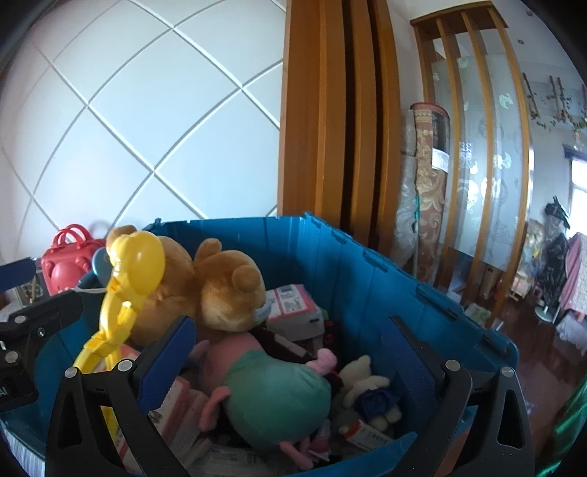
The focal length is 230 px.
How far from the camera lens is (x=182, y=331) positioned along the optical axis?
0.09 metres

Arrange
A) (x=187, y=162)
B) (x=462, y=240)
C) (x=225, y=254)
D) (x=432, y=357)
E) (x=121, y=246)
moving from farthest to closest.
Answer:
1. (x=462, y=240)
2. (x=187, y=162)
3. (x=225, y=254)
4. (x=121, y=246)
5. (x=432, y=357)

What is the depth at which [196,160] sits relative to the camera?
0.68 metres

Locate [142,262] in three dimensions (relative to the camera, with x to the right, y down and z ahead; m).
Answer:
(-0.110, 0.009, 0.144)

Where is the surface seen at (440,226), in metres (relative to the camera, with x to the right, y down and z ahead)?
(0.745, -0.119, 0.923)

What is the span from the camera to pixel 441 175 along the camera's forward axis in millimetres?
836

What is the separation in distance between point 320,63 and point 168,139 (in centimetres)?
58.6

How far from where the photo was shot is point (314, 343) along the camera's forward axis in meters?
0.33

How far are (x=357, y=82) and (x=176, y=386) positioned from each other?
945 millimetres

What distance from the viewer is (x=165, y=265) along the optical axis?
181mm

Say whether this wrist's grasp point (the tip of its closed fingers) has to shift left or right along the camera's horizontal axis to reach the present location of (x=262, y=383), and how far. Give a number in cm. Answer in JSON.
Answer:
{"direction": "left", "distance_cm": 2.4}

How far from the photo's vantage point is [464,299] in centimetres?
93.8

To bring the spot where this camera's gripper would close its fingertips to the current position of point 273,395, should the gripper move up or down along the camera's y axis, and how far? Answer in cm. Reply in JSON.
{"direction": "down", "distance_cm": 8.8}

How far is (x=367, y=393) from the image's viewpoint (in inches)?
8.51

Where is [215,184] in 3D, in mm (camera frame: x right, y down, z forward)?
(-252, -227, 727)

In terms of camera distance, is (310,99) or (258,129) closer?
(310,99)

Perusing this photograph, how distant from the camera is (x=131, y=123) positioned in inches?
21.20

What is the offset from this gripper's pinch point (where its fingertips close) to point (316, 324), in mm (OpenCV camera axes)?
(41, 76, 202)

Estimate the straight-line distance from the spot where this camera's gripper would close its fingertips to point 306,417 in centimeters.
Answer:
10.6

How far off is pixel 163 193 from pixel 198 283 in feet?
2.01

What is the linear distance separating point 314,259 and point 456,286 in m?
1.12

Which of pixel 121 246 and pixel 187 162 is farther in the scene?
pixel 187 162

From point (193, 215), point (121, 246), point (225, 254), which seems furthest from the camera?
point (193, 215)

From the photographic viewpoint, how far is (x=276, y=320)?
318mm

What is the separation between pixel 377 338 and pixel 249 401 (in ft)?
0.62

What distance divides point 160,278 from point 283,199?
59.5 cm

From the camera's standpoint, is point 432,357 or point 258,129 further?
point 258,129
